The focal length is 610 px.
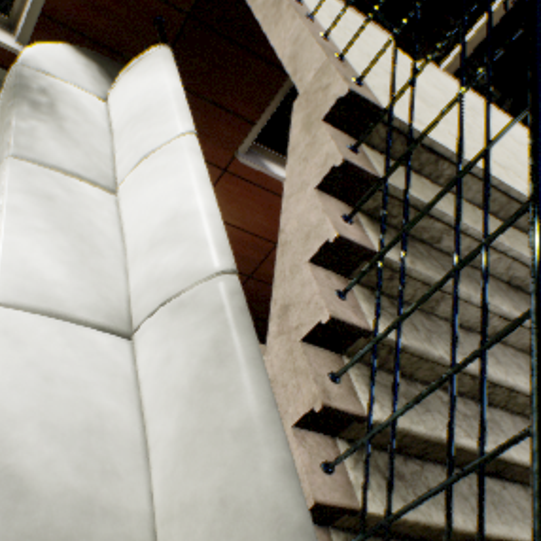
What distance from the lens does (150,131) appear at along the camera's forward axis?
3.29 metres

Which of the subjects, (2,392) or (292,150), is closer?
(2,392)

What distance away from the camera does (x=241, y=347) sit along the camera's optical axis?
2097 mm

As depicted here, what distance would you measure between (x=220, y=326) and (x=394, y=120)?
131 centimetres

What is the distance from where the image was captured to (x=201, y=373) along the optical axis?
2.08 metres

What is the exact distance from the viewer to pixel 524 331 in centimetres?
325

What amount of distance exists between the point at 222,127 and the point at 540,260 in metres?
3.94

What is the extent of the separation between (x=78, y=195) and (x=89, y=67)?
1.57 meters

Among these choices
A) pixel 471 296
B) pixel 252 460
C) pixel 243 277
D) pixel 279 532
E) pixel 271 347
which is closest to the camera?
pixel 279 532

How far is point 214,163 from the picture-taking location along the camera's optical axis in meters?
5.63

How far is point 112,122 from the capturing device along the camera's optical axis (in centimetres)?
371

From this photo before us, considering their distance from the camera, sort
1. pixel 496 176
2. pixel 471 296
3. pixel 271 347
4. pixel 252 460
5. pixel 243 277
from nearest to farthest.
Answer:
pixel 252 460 < pixel 271 347 < pixel 471 296 < pixel 496 176 < pixel 243 277

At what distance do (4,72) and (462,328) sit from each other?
12.4ft

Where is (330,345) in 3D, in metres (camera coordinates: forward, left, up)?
(2.49, -0.23, -0.31)

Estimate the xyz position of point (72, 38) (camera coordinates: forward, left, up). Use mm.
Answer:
(4580, 1515, 1743)

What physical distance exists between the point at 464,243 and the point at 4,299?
2.16 m

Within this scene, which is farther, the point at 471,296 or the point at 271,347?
the point at 471,296

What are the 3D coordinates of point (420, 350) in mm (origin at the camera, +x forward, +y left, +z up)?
(2609, -602, -343)

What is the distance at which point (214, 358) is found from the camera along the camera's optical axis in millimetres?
2100

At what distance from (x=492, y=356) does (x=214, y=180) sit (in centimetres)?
337

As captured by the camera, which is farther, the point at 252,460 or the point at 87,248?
the point at 87,248

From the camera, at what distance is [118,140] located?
11.5ft

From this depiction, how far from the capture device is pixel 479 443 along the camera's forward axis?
1815mm
